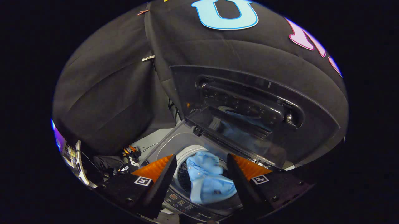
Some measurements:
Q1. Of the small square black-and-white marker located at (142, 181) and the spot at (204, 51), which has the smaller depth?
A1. The small square black-and-white marker located at (142, 181).

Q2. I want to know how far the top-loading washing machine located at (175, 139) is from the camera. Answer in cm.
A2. ~32.8 cm.

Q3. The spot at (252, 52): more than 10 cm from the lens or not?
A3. Yes.

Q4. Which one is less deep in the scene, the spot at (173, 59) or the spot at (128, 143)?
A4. The spot at (173, 59).

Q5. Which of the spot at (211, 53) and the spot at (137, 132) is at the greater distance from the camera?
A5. The spot at (137, 132).

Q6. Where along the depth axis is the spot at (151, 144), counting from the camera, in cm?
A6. ~107.3 cm.

